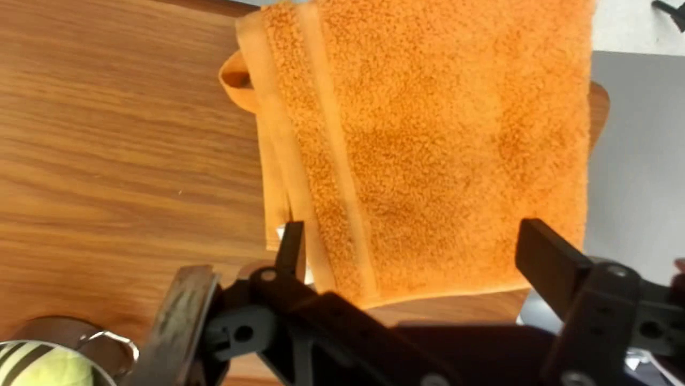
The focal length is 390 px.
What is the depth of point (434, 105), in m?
0.18
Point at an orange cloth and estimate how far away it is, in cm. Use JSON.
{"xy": [455, 161], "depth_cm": 19.2}
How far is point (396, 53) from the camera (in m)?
0.18
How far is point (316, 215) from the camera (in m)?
0.19
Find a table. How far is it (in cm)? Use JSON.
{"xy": [134, 134], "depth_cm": 22.0}
